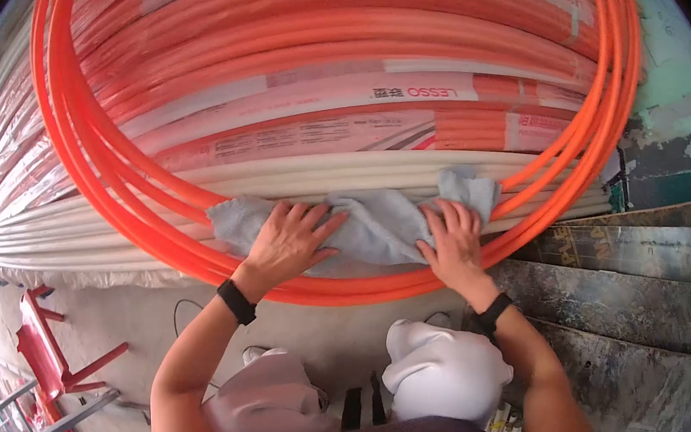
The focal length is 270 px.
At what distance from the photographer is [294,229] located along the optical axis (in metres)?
0.359

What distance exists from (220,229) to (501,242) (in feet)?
1.692

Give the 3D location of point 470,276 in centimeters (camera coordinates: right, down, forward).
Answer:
(19.2, 9.0, 36.7)

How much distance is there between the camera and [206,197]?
1.149 feet

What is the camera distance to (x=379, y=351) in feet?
1.896

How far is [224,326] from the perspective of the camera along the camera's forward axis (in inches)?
11.20

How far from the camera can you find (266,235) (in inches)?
13.95

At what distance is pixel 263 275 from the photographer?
33.5cm

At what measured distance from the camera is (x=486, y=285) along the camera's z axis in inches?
13.98

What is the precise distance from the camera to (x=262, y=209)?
36.3cm

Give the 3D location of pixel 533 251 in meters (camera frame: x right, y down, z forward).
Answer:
(0.445, 0.076, 0.507)

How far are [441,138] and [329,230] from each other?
0.258m

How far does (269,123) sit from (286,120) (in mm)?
29

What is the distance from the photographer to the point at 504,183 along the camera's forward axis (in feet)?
1.363

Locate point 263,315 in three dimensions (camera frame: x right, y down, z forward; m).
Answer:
(-0.198, 0.238, 0.584)
